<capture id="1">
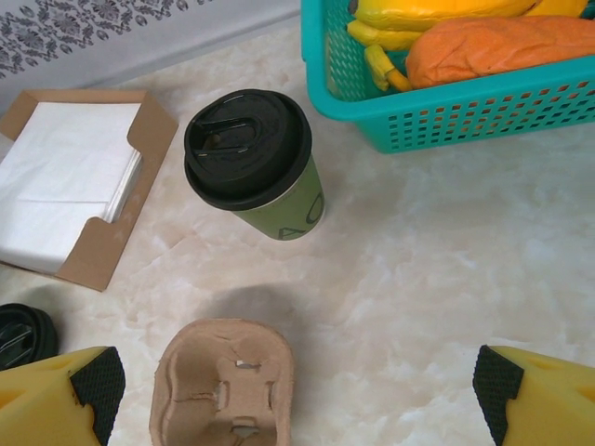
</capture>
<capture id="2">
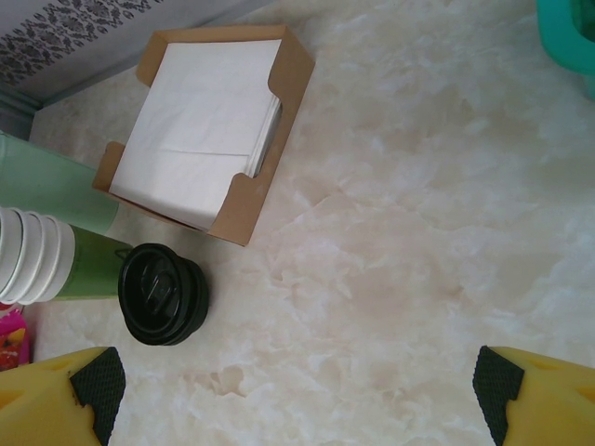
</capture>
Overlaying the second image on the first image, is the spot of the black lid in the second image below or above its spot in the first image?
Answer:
below
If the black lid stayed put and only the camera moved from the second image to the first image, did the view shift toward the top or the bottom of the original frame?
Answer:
the bottom
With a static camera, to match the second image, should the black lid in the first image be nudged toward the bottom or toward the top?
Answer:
toward the bottom
